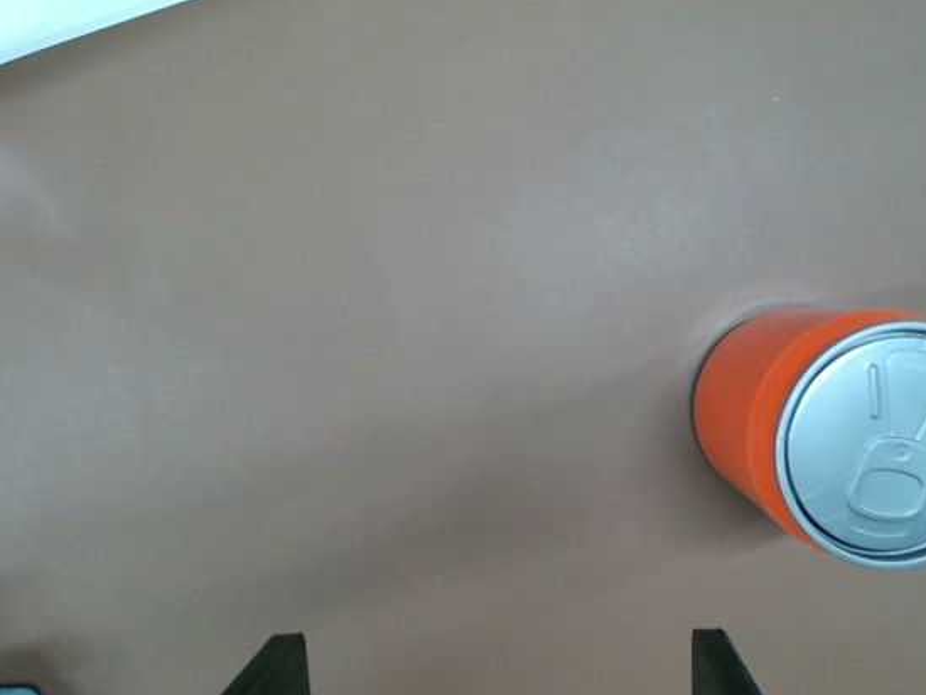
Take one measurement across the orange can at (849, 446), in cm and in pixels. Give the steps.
Actual span ~ 16.5 cm
Endpoints: (811, 543), (904, 311)
Apparent span = sqrt((904 - 811)**2 + (543 - 311)**2) = 250 px
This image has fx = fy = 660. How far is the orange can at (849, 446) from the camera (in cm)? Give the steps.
Depth = focal length * actual span / apparent span = 660 * 16.5 / 250 = 43.6 cm
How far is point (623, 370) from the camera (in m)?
0.627
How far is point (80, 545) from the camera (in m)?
0.653
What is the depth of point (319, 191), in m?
0.603
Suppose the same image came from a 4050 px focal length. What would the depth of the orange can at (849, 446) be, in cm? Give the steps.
Depth = focal length * actual span / apparent span = 4050 * 16.5 / 250 = 267.3 cm
